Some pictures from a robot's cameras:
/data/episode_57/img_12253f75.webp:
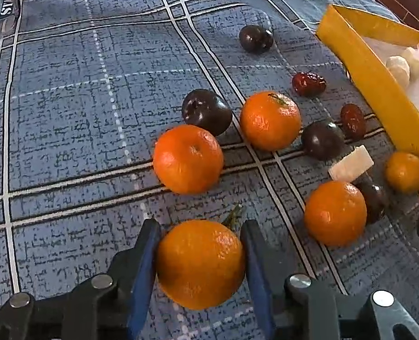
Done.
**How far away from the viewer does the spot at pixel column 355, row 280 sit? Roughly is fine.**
5 inches

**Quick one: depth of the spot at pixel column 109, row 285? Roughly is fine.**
3 inches

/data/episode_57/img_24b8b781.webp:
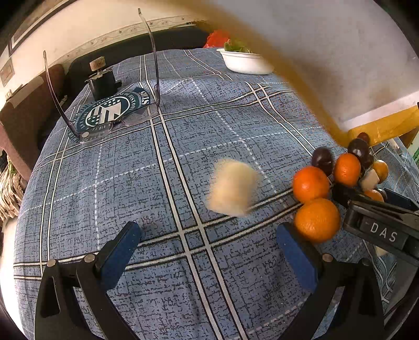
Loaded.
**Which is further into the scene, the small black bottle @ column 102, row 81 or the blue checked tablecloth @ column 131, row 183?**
The small black bottle

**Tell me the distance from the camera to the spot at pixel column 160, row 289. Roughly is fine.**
3 inches

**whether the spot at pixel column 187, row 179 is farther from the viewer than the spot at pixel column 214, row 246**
Yes

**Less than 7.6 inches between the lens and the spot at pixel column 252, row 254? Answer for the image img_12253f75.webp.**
Yes

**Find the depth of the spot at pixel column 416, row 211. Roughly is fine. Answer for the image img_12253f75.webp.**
7 inches

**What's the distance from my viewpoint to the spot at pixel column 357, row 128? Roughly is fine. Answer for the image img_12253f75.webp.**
8 inches

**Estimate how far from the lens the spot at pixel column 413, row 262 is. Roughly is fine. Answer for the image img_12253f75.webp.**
6 inches

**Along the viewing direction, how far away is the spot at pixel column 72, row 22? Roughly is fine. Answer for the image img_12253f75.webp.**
8 inches

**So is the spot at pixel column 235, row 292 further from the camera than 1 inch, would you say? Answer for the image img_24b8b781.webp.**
Yes

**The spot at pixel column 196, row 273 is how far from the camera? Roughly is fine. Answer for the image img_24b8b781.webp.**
4 inches

